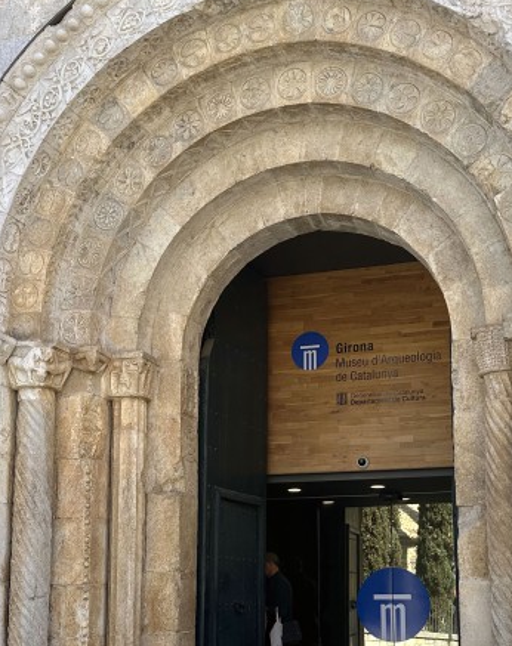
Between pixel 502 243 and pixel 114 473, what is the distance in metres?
2.80

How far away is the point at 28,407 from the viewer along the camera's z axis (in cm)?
637

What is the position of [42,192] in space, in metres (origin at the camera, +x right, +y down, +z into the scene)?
(-1.33, -0.81, 6.59)

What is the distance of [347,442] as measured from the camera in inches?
338

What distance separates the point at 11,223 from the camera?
6.48m

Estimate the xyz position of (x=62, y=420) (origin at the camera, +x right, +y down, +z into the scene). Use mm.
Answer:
(-1211, 617, 6540)

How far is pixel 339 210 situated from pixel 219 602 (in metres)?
2.75

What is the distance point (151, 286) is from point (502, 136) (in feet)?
8.09

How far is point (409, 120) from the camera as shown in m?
6.18

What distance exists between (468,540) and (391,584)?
3.31 metres

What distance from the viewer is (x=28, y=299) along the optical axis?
21.6 feet

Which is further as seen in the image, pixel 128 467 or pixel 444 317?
pixel 444 317

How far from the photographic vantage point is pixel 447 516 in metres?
8.96

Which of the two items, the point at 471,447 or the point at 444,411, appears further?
the point at 444,411

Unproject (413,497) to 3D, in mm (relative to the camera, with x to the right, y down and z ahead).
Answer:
(1412, 1566, 9105)

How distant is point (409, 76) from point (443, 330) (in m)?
2.86

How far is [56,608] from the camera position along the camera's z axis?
6.26m

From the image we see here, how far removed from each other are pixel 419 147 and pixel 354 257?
2.56 meters

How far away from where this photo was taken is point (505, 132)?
19.1ft

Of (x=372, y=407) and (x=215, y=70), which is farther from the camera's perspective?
(x=372, y=407)

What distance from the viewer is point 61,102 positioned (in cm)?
644
